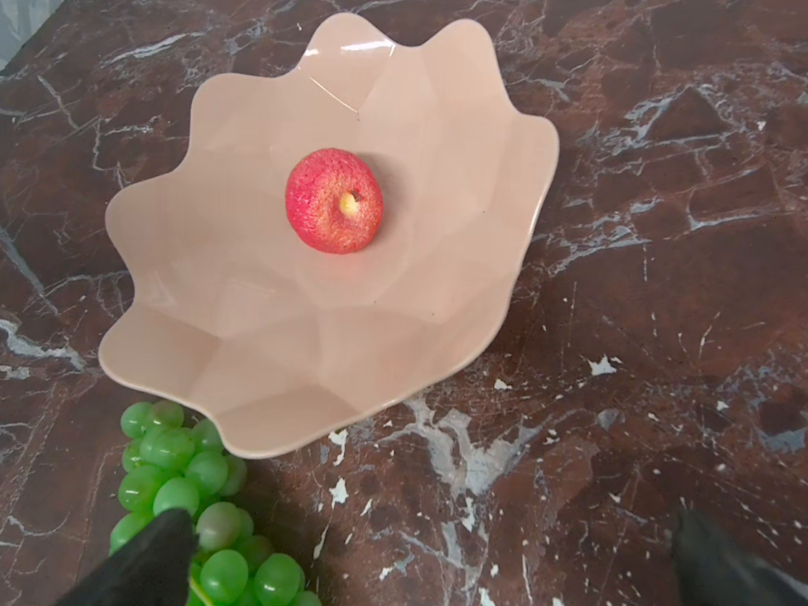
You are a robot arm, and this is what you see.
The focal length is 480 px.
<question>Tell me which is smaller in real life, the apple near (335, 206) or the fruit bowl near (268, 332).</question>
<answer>apple</answer>
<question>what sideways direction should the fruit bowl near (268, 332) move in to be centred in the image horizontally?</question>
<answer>right</answer>
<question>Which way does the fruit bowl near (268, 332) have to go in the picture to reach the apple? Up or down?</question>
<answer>up</answer>
